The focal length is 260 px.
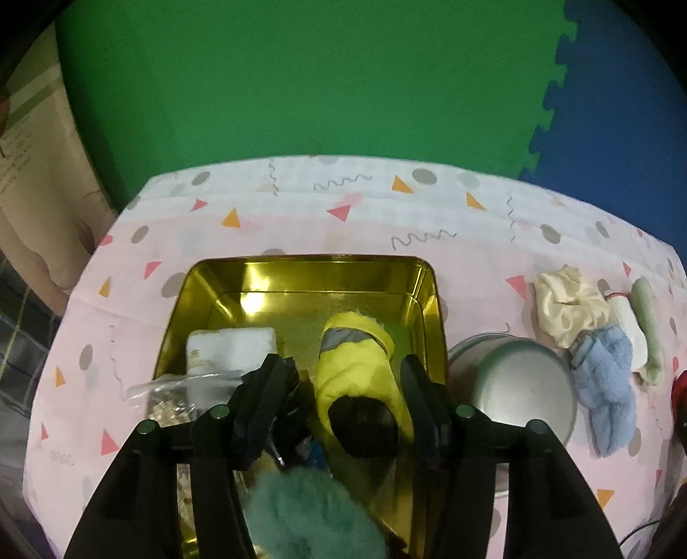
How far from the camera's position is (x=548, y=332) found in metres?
0.164

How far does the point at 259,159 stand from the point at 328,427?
1.139 ft

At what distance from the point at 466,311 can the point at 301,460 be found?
16.2 cm

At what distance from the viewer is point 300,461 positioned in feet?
0.396

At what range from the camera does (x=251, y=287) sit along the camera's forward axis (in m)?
0.203

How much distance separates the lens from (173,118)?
28.1 cm

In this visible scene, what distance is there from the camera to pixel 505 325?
0.187 m

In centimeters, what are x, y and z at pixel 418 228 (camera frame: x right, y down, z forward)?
(7.4, -6.1, 24.4)

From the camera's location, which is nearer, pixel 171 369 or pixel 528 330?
pixel 171 369

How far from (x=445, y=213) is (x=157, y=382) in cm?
28.6

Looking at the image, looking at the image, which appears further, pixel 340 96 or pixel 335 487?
pixel 340 96

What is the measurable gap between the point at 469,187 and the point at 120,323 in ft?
1.381

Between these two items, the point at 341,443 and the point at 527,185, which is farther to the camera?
the point at 527,185

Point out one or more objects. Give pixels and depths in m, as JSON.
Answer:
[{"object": "gold tin", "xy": [432, 310], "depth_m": 0.154}, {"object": "yellow sock", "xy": [357, 366], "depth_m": 0.142}]

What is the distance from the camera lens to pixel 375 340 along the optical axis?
0.151 meters

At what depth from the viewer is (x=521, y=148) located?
0.849 ft

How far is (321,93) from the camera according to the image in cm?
25.5

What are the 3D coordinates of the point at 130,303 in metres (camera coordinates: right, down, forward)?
(-0.225, 0.012, 0.214)
